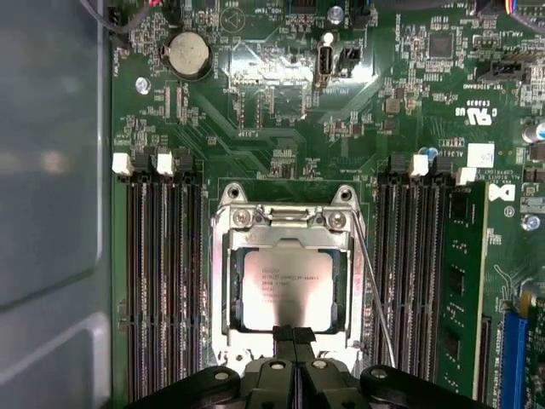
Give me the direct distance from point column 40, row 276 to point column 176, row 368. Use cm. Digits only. 8.4
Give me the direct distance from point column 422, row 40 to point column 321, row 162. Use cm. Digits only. 7.7
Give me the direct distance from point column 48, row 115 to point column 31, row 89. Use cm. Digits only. 1.2
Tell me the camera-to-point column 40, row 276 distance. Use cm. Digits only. 12.5
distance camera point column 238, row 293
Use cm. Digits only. 16.9
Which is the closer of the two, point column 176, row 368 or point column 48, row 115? point column 48, row 115
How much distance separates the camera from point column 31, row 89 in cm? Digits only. 11.8
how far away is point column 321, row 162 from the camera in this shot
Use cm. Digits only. 16.8
